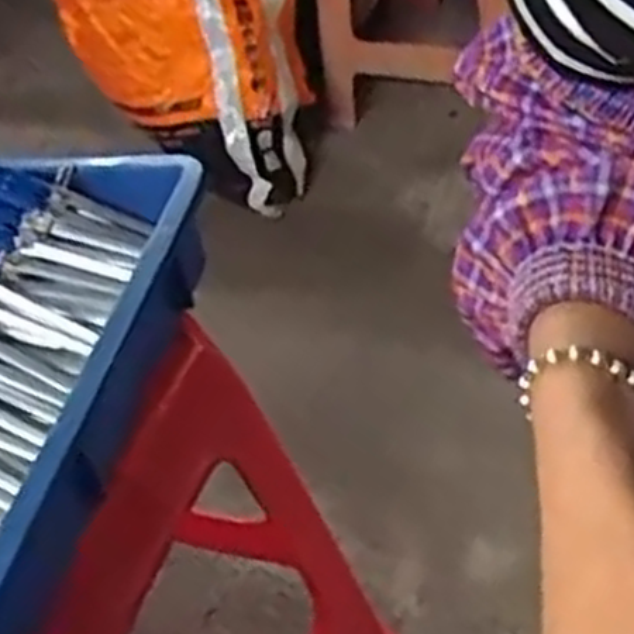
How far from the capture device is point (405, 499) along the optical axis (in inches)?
42.70

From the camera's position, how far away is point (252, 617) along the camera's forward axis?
106.4cm

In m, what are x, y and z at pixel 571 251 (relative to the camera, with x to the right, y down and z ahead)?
(0.085, -0.022, 0.354)

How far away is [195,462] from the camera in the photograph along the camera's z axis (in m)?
0.664

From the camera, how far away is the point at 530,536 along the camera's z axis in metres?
1.033

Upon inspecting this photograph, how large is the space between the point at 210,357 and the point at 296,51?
0.874 meters

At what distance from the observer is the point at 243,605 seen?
106.5 cm

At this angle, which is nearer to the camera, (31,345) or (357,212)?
(31,345)

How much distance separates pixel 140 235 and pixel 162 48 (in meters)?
0.793

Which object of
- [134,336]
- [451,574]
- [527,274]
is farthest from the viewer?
[451,574]

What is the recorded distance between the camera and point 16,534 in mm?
488

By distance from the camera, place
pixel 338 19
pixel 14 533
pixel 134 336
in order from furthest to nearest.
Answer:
pixel 338 19, pixel 134 336, pixel 14 533

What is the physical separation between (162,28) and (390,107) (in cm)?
34.8

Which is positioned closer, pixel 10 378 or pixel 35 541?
pixel 35 541

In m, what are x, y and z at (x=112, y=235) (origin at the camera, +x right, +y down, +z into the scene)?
(-0.132, -0.052, 0.700)

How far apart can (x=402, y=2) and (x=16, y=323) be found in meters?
1.216

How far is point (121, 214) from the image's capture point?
705 millimetres

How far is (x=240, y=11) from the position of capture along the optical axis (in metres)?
1.388

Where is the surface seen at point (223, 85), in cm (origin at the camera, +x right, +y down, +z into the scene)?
(-12.4, -30.7, 142.1)

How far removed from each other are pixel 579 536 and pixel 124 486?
0.372m

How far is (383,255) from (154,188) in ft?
2.733

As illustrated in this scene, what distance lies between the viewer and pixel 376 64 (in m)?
1.553

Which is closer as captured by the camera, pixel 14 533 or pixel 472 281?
pixel 472 281
